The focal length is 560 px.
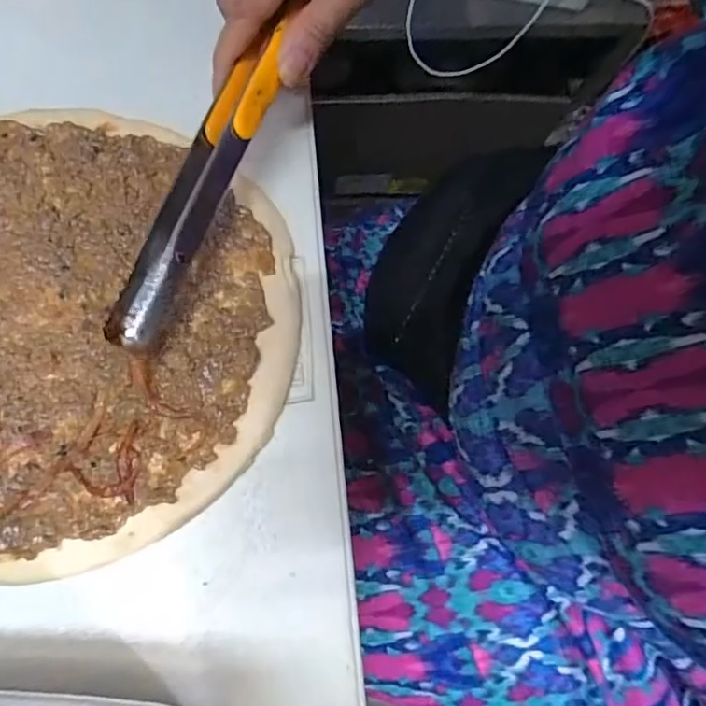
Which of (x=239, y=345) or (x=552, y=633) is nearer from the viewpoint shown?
(x=239, y=345)

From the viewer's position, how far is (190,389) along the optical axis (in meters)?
0.24

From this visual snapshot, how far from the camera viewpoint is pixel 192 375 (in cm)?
24.6

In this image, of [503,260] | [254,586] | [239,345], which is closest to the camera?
[254,586]

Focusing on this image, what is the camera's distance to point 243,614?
22.6cm

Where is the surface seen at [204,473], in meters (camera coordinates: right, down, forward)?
(-0.065, 0.050, 0.235)

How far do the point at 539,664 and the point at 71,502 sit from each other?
1.037ft

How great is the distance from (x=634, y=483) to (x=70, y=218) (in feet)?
0.91

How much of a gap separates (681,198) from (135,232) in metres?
0.23

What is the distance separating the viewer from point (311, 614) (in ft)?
0.76

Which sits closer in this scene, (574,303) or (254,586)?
(254,586)

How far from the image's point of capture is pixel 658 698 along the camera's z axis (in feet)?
1.33

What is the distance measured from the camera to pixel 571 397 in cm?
29.0

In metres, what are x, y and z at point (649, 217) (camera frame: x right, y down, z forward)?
(0.114, -0.057, 0.253)

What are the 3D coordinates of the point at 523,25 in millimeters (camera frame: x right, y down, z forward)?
(188, -383, 682)

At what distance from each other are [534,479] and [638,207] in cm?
15.4

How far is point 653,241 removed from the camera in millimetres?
253

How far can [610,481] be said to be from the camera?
271 mm

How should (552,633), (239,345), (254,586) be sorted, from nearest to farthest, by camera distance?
(254,586)
(239,345)
(552,633)

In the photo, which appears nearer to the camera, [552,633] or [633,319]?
[633,319]

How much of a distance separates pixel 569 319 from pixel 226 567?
0.18 m

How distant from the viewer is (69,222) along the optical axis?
26.0cm
